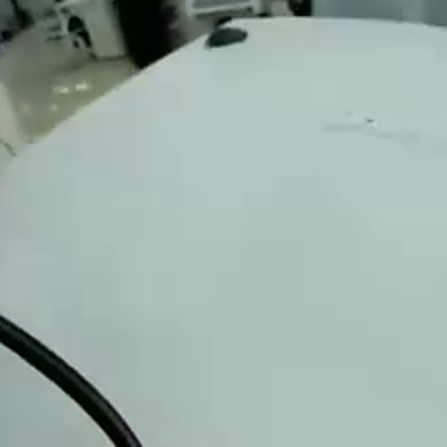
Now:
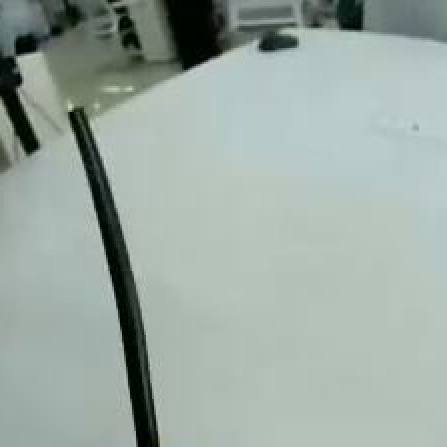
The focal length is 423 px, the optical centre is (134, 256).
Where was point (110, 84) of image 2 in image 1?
[65, 85]
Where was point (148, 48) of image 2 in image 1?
[100, 46]
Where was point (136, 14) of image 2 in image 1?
[86, 13]
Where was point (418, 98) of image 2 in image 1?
[373, 86]
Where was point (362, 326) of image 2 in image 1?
[324, 344]
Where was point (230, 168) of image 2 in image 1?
[184, 181]
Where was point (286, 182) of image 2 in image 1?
[241, 192]
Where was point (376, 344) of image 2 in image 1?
[338, 362]
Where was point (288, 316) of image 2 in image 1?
[249, 339]
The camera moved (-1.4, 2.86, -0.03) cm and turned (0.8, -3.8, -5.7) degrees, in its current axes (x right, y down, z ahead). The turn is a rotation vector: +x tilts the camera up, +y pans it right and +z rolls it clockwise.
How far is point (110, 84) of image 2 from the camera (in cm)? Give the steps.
Same point in image 1: (65, 85)
Lens distortion: too large to triangulate
Depth by eye ≈ 381.4 cm
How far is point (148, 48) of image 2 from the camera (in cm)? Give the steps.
Same point in image 1: (100, 46)
Lens distortion: too large to triangulate
Depth by eye ≈ 391.5 cm
